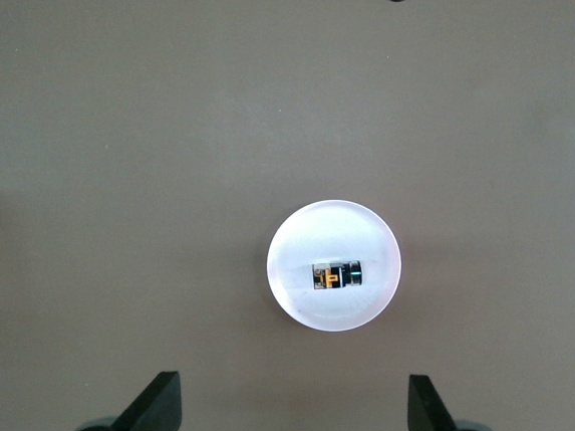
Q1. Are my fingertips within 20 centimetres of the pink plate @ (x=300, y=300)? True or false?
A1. false

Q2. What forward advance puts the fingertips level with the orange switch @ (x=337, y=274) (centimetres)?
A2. 35.7 centimetres

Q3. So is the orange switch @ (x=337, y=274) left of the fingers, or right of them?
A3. right

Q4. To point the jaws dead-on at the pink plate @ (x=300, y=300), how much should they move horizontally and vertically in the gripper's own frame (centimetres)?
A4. 1.9 centimetres to the left / 6.9 centimetres down

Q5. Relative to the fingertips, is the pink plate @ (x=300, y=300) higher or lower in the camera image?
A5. higher

